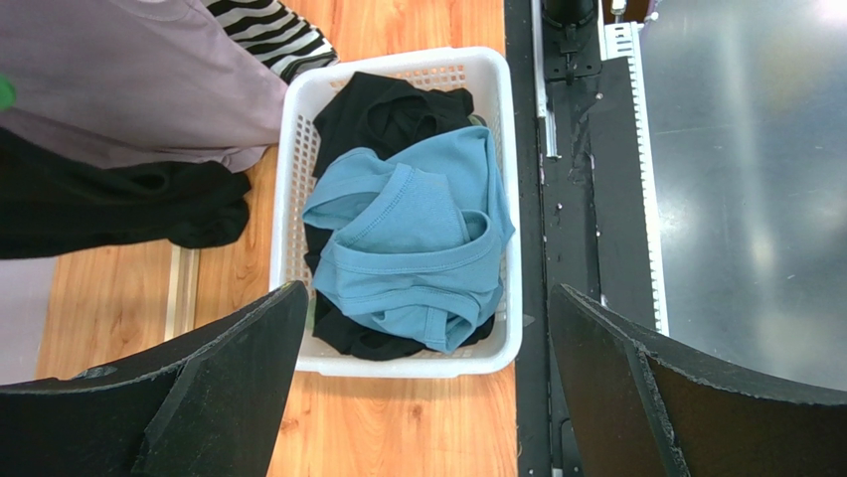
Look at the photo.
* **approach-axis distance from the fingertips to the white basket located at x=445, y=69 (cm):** 38.4
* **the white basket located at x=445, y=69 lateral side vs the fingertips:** right
